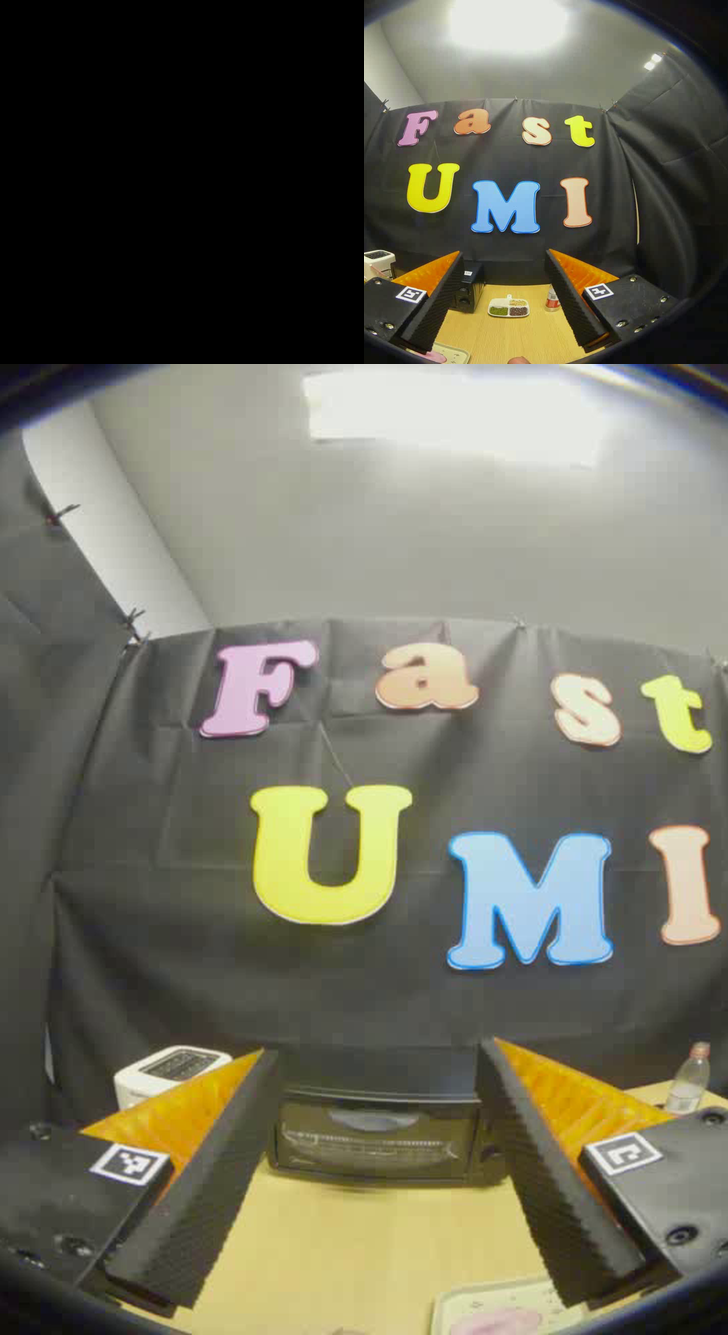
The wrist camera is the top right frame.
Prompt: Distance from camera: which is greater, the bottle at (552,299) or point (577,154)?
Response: point (577,154)

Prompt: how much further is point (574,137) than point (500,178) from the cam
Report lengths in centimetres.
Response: 19.2 centimeters

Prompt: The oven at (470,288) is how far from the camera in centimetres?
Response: 37.2 centimeters

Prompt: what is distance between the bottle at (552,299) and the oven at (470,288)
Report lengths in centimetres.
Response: 29.4 centimeters

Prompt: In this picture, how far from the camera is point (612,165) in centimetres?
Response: 96.6 centimeters

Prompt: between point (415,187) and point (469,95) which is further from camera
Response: point (469,95)

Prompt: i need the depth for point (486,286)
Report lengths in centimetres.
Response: 61.6 centimeters

